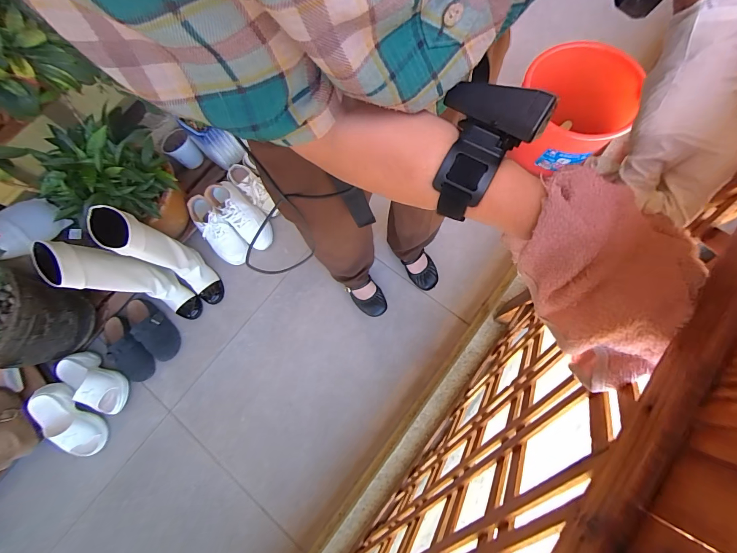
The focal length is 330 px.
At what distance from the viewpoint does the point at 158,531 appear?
919mm

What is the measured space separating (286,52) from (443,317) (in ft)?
3.169

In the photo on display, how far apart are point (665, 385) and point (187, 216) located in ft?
4.345

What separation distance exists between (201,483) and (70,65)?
3.661ft

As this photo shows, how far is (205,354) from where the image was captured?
43.14 inches

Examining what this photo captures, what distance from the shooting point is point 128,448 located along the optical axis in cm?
100.9

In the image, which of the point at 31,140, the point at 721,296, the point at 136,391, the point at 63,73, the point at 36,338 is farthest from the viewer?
the point at 136,391

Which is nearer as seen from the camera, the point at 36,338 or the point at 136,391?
the point at 36,338

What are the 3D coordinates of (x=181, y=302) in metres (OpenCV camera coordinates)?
(-0.624, 0.088, 1.115)

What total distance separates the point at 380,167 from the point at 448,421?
546mm

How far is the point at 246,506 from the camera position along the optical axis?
975 mm

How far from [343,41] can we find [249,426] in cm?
107.1

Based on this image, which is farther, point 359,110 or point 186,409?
point 186,409

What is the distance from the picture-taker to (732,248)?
0.206m

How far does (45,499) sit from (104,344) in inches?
17.87

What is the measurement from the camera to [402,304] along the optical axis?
3.597ft

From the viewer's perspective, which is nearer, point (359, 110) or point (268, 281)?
point (359, 110)

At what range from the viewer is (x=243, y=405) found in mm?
1037

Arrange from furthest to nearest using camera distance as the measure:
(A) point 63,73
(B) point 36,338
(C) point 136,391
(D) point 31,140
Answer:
(C) point 136,391, (B) point 36,338, (D) point 31,140, (A) point 63,73

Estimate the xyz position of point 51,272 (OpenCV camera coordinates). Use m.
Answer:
(-0.767, -0.009, 0.806)

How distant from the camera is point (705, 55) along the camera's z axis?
0.665 ft

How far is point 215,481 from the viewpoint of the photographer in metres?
0.991

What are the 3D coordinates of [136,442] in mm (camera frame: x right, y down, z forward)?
(-704, 505, 1012)
